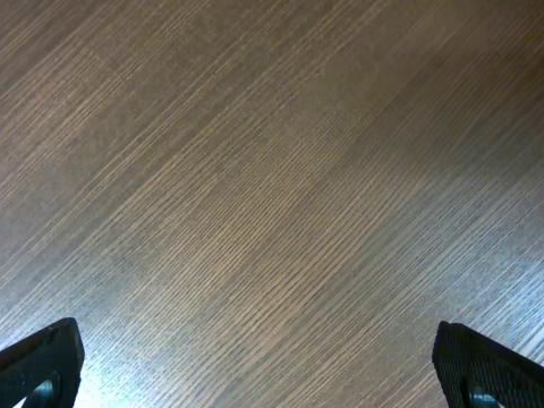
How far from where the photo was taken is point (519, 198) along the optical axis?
24.8cm

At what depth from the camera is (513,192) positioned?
0.248 metres

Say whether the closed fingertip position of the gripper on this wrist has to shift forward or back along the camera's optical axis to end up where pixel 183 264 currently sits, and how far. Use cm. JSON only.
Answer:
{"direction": "forward", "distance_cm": 15.7}

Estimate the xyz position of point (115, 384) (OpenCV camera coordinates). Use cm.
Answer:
(-10.8, 12.4, 25.0)

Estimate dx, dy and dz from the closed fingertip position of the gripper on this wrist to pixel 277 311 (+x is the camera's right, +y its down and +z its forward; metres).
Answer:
(0.005, 0.038, 0.154)

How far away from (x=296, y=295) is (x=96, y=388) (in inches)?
5.97

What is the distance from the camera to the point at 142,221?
25.5 centimetres

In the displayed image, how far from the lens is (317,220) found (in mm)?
251

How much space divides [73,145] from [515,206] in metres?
0.309

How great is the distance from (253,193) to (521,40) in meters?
0.213

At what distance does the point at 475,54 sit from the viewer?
25.3cm

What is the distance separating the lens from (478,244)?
0.247 metres

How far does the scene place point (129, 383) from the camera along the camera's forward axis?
24.9 cm

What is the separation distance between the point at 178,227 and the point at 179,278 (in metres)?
0.035

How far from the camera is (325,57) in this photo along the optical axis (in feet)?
0.840

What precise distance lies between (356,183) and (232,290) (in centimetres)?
11.2

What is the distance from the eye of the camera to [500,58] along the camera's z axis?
0.253 meters

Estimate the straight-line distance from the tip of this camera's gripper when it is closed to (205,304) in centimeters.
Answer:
16.5

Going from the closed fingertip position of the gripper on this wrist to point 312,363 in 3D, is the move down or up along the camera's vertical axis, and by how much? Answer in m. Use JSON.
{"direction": "down", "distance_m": 0.072}

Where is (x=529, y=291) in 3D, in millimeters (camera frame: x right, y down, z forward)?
(172, 58, 245)

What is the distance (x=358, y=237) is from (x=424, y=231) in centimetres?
4.4

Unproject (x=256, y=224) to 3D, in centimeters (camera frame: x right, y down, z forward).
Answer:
(-1.1, 1.4, 25.2)
